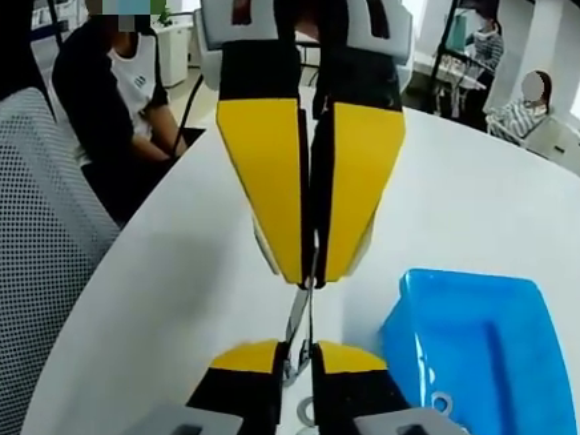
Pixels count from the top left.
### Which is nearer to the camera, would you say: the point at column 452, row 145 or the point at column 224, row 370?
point at column 224, row 370

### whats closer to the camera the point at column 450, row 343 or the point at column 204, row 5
point at column 204, row 5

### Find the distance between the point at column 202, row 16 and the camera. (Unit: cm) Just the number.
7.1

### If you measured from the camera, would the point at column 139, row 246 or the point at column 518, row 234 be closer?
point at column 139, row 246

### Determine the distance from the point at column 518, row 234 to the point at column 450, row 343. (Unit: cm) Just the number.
21.7

